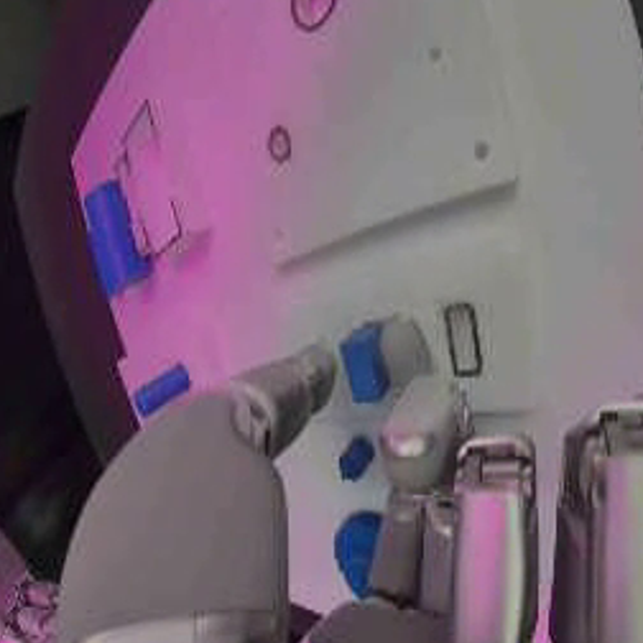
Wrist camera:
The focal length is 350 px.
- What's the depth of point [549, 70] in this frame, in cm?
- approx. 9.0 centimeters
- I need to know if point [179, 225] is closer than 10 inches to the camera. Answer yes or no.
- yes
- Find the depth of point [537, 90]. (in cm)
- approx. 9.4 centimeters
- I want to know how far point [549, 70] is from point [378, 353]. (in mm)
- approx. 103 millimeters
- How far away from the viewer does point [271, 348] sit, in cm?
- approx. 18.4 centimeters
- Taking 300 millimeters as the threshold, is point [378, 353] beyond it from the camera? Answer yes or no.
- no
